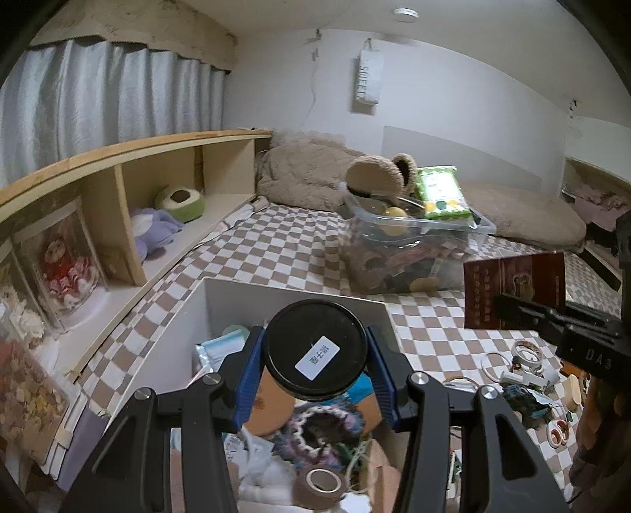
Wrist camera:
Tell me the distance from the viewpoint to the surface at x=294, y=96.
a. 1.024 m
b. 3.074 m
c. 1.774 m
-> a.
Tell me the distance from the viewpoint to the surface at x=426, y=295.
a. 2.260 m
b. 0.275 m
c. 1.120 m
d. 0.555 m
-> d.
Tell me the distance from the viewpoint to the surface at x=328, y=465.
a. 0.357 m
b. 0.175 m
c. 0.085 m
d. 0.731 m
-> b.
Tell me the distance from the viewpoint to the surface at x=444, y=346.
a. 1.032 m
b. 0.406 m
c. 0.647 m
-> b.
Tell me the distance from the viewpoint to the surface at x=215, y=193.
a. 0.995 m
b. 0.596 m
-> a.
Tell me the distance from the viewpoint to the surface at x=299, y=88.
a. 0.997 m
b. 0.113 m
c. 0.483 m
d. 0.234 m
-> a.
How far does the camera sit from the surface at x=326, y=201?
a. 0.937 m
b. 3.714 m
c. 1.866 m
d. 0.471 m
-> a.
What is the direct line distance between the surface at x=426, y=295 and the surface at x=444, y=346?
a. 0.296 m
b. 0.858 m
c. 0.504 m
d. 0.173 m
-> d.
